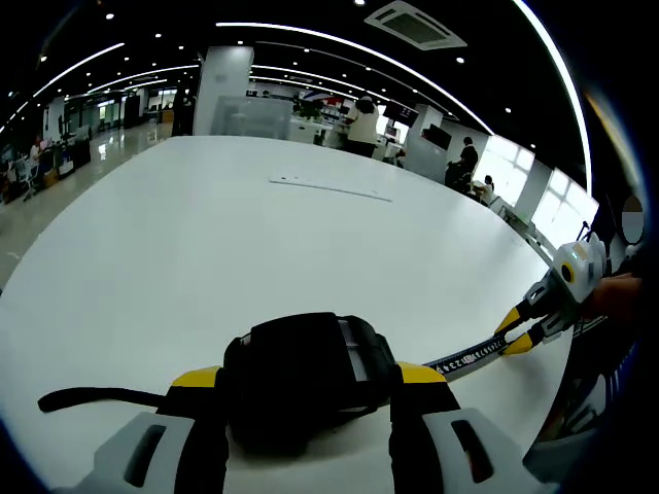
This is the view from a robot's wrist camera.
As far as I can tell, the surface at (479, 146) is 4.26 metres from the camera.
Relative to the camera, the tape measure case @ (310, 376) sits at a depth of 0.07 metres.
Taking depth into account, the tape measure case @ (310, 376) and the surface at (479, 146) are 6.98 metres apart.
With the surface at (255, 231) set to zero depth, the surface at (335, 103) sits at 4.73 metres.
The 3D distance between the surface at (146, 280) and the surface at (255, 231) comes to 0.15 metres.
